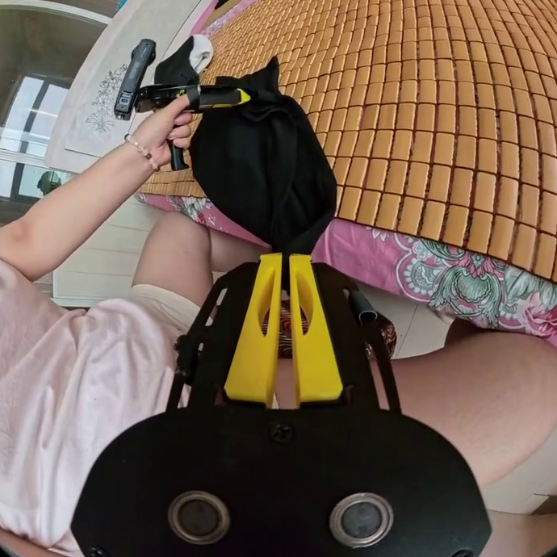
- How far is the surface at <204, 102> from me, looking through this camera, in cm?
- Its depth is about 22.7 cm.
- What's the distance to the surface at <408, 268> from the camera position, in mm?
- The camera is 192 mm from the surface at <408, 268>.
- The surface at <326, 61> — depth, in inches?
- 9.3 in from the camera.
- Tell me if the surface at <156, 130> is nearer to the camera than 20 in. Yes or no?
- Yes
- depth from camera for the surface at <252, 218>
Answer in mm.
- 289 mm or so.
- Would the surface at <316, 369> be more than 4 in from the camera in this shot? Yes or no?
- No
